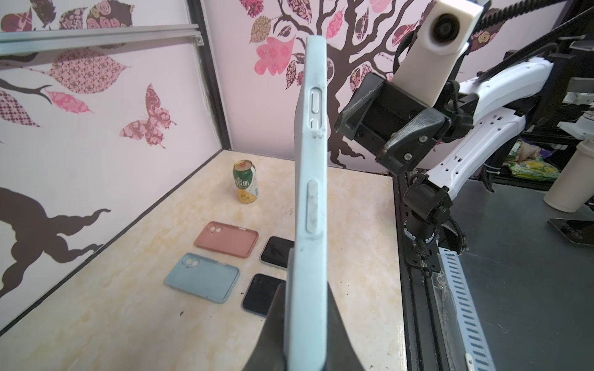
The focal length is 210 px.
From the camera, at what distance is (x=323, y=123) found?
8.4 cm

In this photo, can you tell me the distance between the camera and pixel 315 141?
0.081 meters

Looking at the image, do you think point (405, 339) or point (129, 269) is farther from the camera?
point (129, 269)

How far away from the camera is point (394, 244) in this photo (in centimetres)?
52.3

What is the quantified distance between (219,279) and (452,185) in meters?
0.530

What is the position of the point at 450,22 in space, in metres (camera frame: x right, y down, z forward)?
(0.119, -0.114, 0.163)

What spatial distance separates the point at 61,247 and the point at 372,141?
70.3 cm

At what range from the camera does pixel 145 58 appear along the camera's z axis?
2.048 feet

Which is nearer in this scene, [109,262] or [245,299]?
[245,299]

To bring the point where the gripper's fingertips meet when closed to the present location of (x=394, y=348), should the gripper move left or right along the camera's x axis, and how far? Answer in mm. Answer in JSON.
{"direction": "right", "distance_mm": 163}

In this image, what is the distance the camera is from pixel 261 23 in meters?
0.700

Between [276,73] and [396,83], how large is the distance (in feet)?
2.078

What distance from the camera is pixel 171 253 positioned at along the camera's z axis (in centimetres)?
51.2

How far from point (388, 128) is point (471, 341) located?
1.292 ft

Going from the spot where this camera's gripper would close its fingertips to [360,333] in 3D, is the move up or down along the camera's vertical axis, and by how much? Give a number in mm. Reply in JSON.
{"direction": "down", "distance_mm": 212}

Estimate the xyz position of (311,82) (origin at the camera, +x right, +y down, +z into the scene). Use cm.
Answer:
(0.5, -4.0, 9.2)

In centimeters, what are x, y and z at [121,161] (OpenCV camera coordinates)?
(-50.8, -4.4, 59.4)

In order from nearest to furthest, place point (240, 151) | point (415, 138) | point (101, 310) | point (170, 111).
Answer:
1. point (415, 138)
2. point (101, 310)
3. point (170, 111)
4. point (240, 151)

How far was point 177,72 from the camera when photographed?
73.3 centimetres

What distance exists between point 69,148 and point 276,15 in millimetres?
658

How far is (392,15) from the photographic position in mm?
586

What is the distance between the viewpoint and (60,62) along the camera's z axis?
1.463 ft

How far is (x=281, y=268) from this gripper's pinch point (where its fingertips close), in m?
0.405

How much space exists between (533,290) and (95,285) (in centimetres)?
92.0

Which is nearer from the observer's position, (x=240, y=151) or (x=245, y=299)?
(x=245, y=299)

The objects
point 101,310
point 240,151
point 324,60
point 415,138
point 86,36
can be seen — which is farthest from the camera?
point 240,151

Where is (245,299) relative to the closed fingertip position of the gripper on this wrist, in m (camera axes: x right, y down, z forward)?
(-0.107, 0.178, 0.320)
